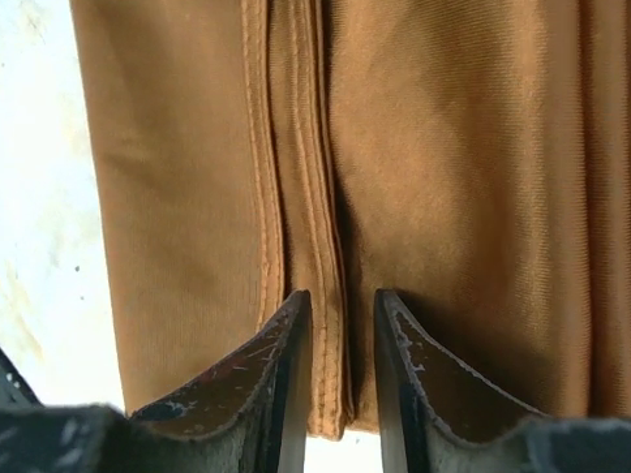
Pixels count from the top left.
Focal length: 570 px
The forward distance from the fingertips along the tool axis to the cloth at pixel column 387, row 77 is 0.033 meters.
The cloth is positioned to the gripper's right.
